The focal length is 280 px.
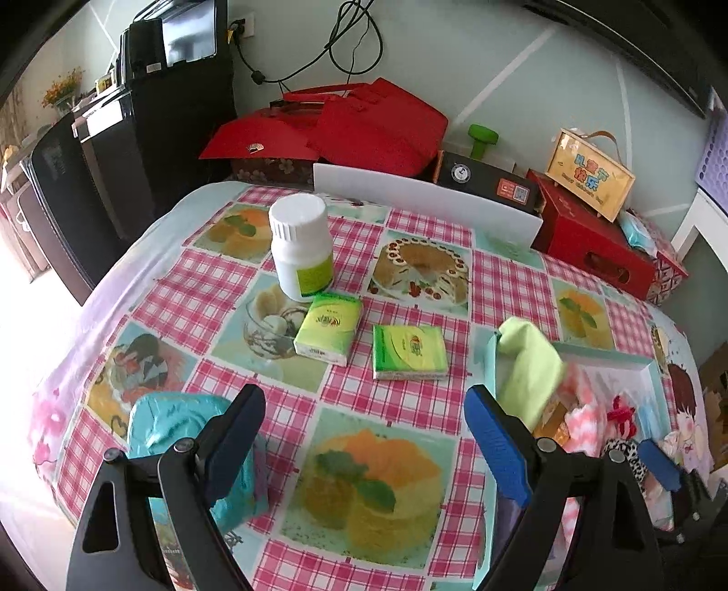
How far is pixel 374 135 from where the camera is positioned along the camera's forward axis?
1.241ft

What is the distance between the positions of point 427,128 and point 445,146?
0.654 ft

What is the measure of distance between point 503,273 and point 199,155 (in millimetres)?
704

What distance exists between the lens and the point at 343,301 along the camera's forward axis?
26.3 cm

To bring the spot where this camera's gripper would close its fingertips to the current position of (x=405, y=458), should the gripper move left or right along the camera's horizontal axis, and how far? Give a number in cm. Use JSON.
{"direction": "right", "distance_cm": 3.3}

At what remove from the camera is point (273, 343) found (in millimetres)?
256

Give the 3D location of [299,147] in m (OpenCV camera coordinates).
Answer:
(-0.120, -0.314, 0.453)

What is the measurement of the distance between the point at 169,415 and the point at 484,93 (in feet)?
2.56

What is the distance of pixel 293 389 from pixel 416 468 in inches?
4.77

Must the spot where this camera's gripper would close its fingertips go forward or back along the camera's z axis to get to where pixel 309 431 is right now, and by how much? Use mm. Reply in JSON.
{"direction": "forward", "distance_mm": 76}

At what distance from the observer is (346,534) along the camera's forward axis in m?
0.16

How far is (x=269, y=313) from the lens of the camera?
27.7 centimetres

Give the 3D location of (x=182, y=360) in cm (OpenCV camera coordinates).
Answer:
(-17.8, 4.7, 23.2)

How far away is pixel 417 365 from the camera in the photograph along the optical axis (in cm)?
22.5

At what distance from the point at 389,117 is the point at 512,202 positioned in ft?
0.86

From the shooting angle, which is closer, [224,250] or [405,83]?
[224,250]

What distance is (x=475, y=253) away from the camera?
0.35m

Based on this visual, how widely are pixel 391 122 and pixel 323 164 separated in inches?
5.57

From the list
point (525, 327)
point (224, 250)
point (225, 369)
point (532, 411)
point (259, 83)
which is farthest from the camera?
point (259, 83)

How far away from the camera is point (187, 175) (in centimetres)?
52.3

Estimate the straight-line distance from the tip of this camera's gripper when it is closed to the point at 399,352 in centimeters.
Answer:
10.5

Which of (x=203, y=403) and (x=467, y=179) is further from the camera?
(x=467, y=179)

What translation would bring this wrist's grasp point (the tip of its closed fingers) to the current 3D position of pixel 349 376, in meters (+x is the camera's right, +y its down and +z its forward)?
(-0.012, 0.021, 0.109)

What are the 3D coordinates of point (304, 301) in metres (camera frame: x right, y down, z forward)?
(-0.060, -0.011, 0.284)

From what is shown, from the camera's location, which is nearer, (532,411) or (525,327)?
(532,411)

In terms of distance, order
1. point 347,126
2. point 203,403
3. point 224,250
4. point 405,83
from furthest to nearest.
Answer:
point 405,83 > point 347,126 > point 224,250 > point 203,403

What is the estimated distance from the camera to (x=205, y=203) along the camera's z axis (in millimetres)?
392
